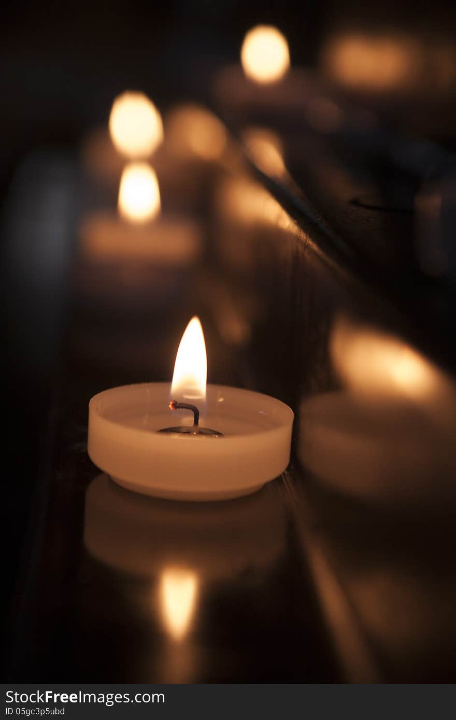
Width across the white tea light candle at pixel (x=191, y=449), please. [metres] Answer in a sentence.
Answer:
The real width of the white tea light candle at pixel (x=191, y=449) is roughly 0.038 m.
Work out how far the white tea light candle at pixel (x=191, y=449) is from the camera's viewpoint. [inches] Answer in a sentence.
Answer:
The white tea light candle at pixel (x=191, y=449) has a depth from the camera of 9.6 in.
